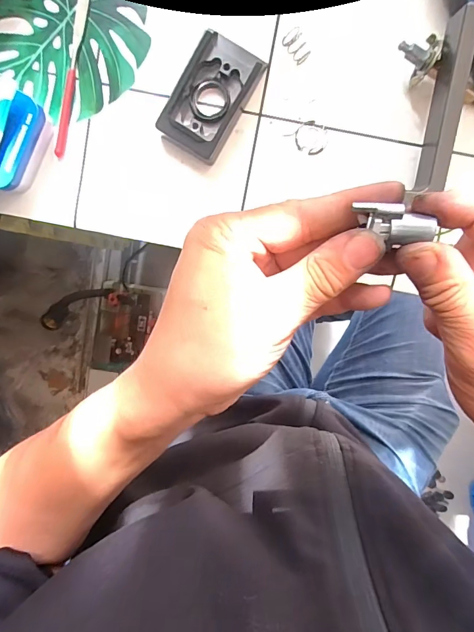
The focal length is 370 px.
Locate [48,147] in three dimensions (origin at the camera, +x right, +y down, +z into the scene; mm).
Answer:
(-134, -120, 265)

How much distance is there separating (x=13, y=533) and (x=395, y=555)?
216mm

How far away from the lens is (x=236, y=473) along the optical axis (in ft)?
0.90

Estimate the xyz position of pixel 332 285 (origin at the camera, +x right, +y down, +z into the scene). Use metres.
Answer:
(0.039, -0.013, 0.153)

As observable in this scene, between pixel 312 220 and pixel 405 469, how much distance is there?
1.270 feet

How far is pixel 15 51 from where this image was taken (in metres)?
0.26

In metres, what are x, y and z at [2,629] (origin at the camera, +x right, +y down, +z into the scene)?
(-0.104, 0.138, 0.164)

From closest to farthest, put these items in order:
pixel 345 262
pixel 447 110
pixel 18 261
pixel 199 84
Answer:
pixel 345 262
pixel 447 110
pixel 199 84
pixel 18 261

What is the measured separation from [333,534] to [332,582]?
31 millimetres

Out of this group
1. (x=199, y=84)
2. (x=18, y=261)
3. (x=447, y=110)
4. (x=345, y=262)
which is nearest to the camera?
(x=345, y=262)

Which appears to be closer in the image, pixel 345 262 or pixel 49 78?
pixel 345 262

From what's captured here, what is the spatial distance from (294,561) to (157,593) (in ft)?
0.23

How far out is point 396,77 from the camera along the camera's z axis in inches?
10.04

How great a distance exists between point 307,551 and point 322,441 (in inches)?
2.97

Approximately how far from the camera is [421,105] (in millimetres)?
258

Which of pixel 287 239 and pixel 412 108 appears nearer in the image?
pixel 287 239

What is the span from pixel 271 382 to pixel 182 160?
0.870ft

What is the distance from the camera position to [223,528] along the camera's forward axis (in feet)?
0.68

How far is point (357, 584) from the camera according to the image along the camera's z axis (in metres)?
0.18

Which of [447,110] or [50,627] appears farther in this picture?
[447,110]

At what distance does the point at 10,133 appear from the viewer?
23.8cm

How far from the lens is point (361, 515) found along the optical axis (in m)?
0.22

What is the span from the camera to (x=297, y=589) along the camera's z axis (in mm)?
174
